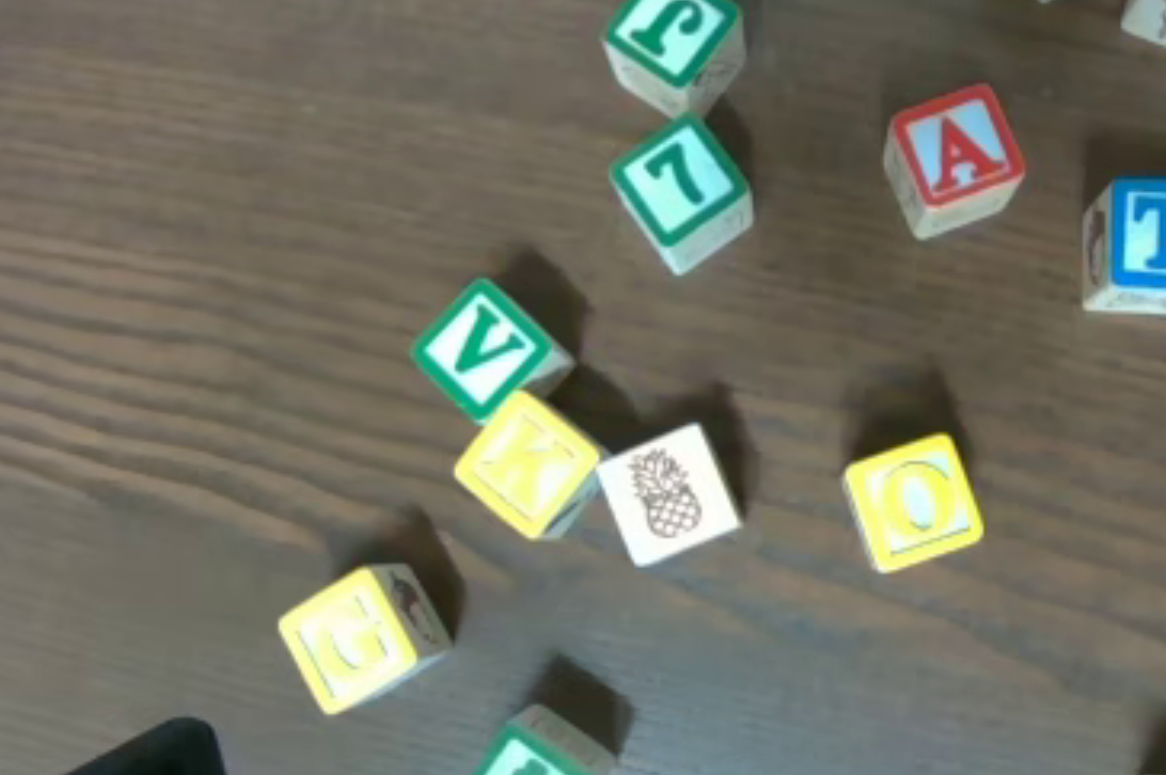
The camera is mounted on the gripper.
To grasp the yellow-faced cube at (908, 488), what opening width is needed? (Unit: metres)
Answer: about 0.031 m
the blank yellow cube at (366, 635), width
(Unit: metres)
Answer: about 0.037 m
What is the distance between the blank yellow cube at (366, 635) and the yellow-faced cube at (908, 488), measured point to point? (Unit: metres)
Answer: about 0.150 m
